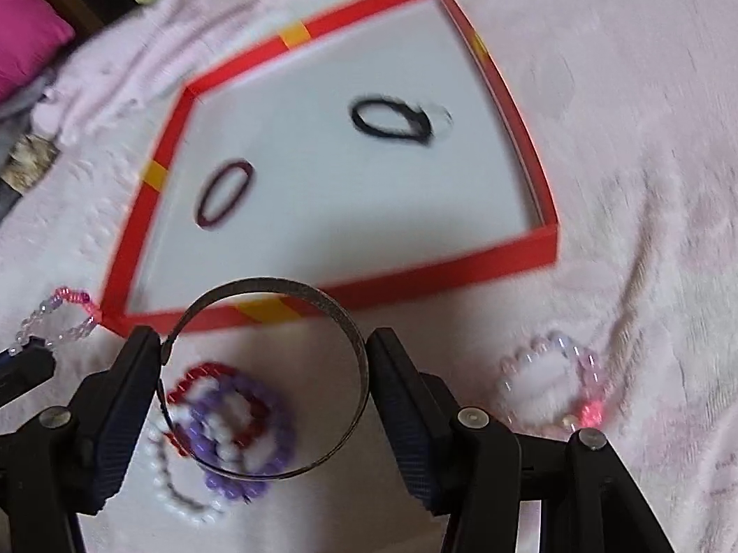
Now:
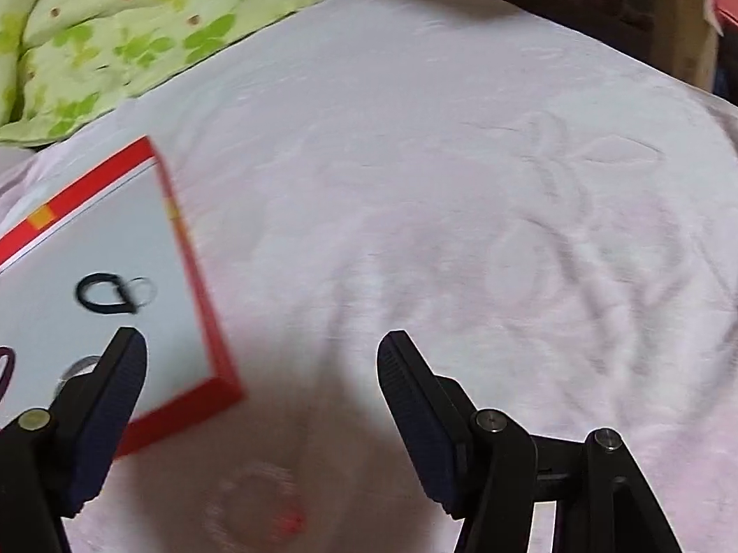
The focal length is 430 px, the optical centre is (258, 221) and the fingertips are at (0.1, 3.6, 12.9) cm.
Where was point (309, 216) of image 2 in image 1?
[616, 93]
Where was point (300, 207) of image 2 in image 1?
[607, 81]
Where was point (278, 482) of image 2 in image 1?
[587, 364]
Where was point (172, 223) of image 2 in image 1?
[471, 59]
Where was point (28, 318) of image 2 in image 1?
[272, 134]
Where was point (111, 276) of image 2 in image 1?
[391, 101]
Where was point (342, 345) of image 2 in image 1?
[655, 234]
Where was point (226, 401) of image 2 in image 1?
[542, 259]
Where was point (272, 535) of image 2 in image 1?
[569, 423]
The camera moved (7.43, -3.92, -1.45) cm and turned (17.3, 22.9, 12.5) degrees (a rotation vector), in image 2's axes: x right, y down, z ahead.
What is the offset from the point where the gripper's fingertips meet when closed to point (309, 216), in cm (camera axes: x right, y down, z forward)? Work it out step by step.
In image 1: (616, 93)
Lens distortion: too large to triangulate
Depth by eye ≈ 27.4 cm
Right of the camera = (x − centre x) × depth ÷ focal length = (309 − 258) × 27.4 ÷ 430 = 3.2 cm
Down from the camera = (y − centre y) × depth ÷ focal length = (216 − 221) × 27.4 ÷ 430 = -0.3 cm
Offset = (right, down, depth) − fingertips = (3.2, -0.3, 27.4) − (0.1, 3.6, 12.9) = (3.1, -3.9, 14.5) cm
Would closing now pinch that exact spot? no
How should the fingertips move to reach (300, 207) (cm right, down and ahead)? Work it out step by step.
In image 1: (607, 81)
Lens distortion: too large to triangulate
Depth by eye ≈ 28.3 cm
Right of the camera = (x − centre x) × depth ÷ focal length = (300 − 258) × 28.3 ÷ 430 = 2.8 cm
Down from the camera = (y − centre y) × depth ÷ focal length = (207 − 221) × 28.3 ÷ 430 = -0.9 cm
Offset = (right, down, depth) − fingertips = (2.8, -0.9, 28.3) − (0.1, 3.6, 12.9) = (2.7, -4.5, 15.4) cm
Would closing now pinch that exact spot? no
